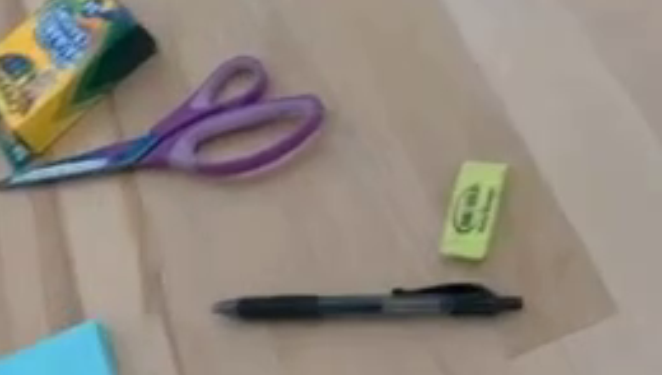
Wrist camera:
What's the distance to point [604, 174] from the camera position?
The camera depth at point [604, 174] is 37.6 centimeters.

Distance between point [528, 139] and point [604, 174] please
In the real scene, point [528, 139] and point [604, 174] are separated by 3.8 centimeters, point to point.

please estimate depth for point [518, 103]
Point [518, 103] has a depth from the camera of 40.7 centimeters.

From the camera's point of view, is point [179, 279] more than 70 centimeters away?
no

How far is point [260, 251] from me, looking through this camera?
From the viewpoint of this photo, point [260, 251] is 40.8 centimeters away.

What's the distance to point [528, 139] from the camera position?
Along the camera's viewing axis, point [528, 139] is 39.6 centimeters out.

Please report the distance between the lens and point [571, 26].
The range from the camera to point [571, 26] is 41.9 centimeters.

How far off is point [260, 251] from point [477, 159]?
A string stretched from point [477, 159] to point [260, 251] would measure 11.0 centimeters.

